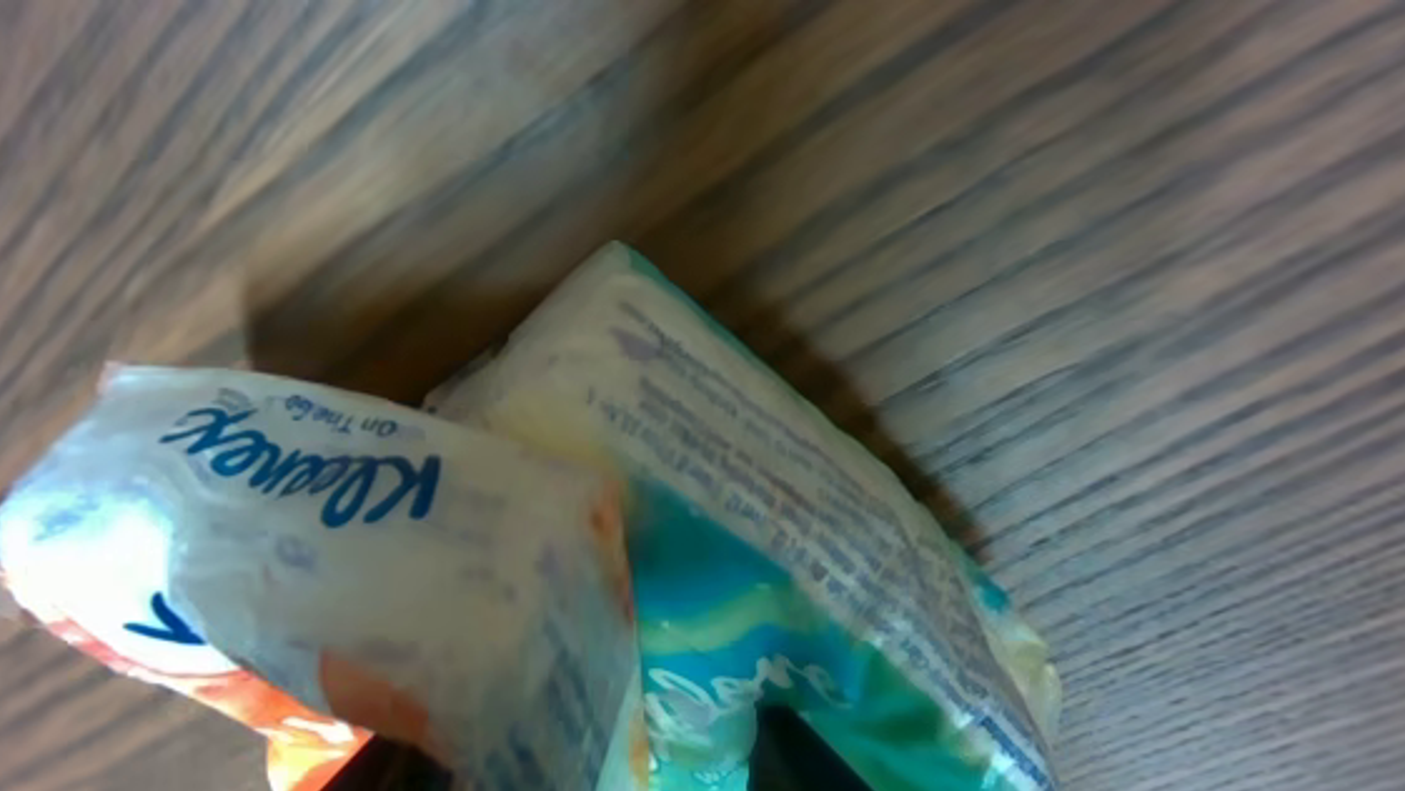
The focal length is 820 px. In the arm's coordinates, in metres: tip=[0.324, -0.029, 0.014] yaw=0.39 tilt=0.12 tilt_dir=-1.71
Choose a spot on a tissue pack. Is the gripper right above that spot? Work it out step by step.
Tissue pack: pixel (306, 576)
Where the gripper would land: (619, 745)
Gap right in the picture ≈ -0.029 m
Gap up in the picture ≈ 0.030 m
Picture right, in the arm's axes = (cos(yaw), sin(yaw)) = (cos(0.39), sin(0.39)) = (0.925, 0.380)
Picture up, in the arm's axes = (-sin(yaw), cos(yaw)) = (-0.380, 0.925)
Move = gap right · picture right + gap up · picture up = -0.029 · (0.925, 0.380) + 0.030 · (-0.380, 0.925) = (-0.038, 0.017) m
New position = tip + move = (0.324, -0.029) + (-0.038, 0.017) = (0.286, -0.012) m
Distance to move = √((-0.038)² + 0.017²) = 0.042 m
Lined up (within 0.02 m)? 0.042 ≥ 0.02, so no
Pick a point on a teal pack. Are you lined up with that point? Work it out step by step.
Teal pack: pixel (830, 654)
Where the gripper would land: (619, 745)
Gap right in the picture ≈ 0.022 m
Gap up in the picture ≈ 0.017 m
Picture right, in the arm's axes = (cos(yaw), sin(yaw)) = (cos(0.39), sin(0.39)) = (0.925, 0.380)
Picture up, in the arm's axes = (-sin(yaw), cos(yaw)) = (-0.380, 0.925)
Move = gap right · picture right + gap up · picture up = 0.022 · (0.925, 0.380) + 0.017 · (-0.380, 0.925) = (0.014, 0.024) m
New position = tip + move = (0.324, -0.029) + (0.014, 0.024) = (0.338, -0.005) m
Distance to move = √(0.014² + 0.024²) = 0.028 m
Lined up (within 0.02 m)? 0.028 ≥ 0.02, so no
